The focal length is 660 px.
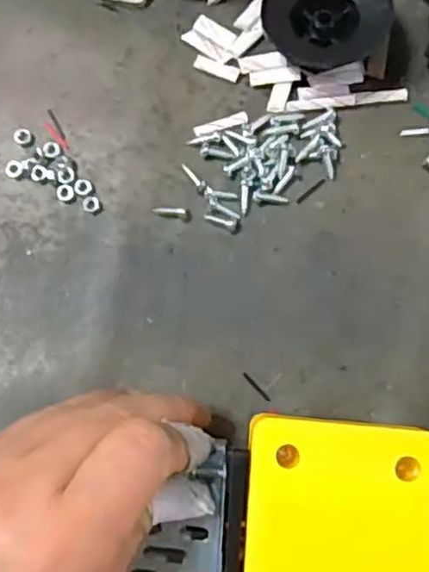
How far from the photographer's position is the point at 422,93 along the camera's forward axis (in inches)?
11.49

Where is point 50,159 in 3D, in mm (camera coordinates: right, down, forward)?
(-70, -53, 274)

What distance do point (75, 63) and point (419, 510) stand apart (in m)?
0.22

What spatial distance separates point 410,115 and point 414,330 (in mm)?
89

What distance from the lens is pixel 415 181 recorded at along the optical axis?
285 millimetres

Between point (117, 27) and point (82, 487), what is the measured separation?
0.20 metres

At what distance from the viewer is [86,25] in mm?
287

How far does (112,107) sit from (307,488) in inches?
6.77

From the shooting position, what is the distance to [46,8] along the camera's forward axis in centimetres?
28.8

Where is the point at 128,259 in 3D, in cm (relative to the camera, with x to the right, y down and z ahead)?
(-3.6, -1.1, 27.2)

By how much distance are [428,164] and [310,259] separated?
0.205 ft

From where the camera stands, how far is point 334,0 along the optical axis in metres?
0.28

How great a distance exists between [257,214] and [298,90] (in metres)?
0.06

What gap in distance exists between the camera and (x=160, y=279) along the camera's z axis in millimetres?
271

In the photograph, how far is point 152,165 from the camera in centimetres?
27.7

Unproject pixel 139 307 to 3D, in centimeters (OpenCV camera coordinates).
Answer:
(-3.2, 0.9, 26.8)

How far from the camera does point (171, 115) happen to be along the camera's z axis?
0.928ft

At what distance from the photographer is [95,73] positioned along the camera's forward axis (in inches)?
11.18
